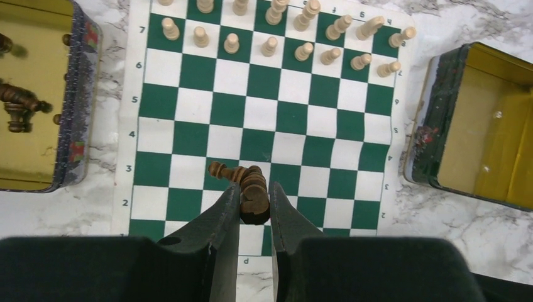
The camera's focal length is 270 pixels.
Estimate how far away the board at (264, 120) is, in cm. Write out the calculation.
True size ≈ 33.3 cm
Edges: (120, 120), (402, 120)
Size in the image = 402 − 120 = 282 px
Depth = focal length × true size / size in the image = 270 × 33.3 / 282 = 31.9 cm
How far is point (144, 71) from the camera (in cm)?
28.7
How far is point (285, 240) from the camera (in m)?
0.07
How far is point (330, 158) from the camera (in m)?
0.33
